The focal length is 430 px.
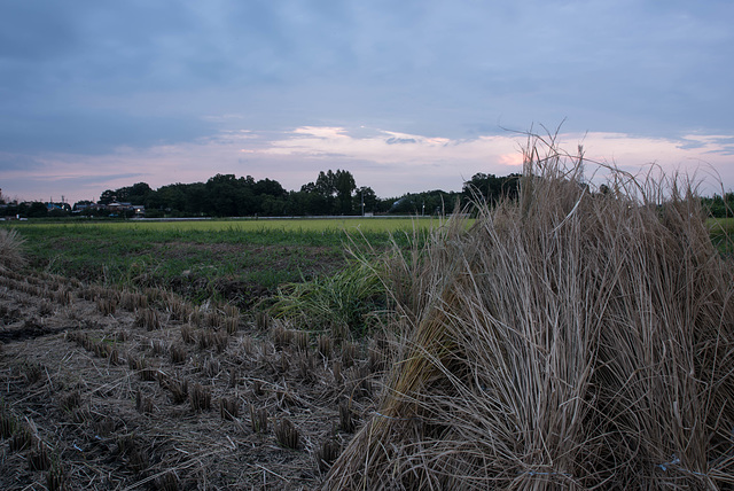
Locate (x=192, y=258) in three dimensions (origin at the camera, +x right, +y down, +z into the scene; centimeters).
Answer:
(-314, 24, 772)

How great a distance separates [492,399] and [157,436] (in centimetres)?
183

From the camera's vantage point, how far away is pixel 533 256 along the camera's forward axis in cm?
182

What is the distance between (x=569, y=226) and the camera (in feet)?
6.03

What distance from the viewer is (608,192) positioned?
2033mm

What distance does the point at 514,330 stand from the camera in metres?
1.58

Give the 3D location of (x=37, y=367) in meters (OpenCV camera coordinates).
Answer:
(-2.47, 0.92, 3.22)

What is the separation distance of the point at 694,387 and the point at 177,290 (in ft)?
20.6

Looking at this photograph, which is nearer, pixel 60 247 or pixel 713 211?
pixel 713 211

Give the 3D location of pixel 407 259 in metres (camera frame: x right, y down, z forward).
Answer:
(0.48, 0.17, 5.03)

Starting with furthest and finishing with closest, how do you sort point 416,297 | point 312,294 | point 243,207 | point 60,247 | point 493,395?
1. point 243,207
2. point 60,247
3. point 312,294
4. point 416,297
5. point 493,395

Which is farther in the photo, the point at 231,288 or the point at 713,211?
the point at 231,288

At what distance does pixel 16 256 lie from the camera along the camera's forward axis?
9703mm

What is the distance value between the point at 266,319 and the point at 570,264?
338 centimetres

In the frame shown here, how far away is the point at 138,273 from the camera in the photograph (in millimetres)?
7258

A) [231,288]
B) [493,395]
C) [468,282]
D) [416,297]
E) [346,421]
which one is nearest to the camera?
[493,395]

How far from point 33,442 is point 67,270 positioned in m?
7.82

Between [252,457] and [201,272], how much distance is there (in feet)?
16.1

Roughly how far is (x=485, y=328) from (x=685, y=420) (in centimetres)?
73

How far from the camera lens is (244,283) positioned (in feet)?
19.0

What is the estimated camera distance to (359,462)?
5.59 feet

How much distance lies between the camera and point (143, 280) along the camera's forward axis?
6.89m

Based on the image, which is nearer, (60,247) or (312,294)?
(312,294)
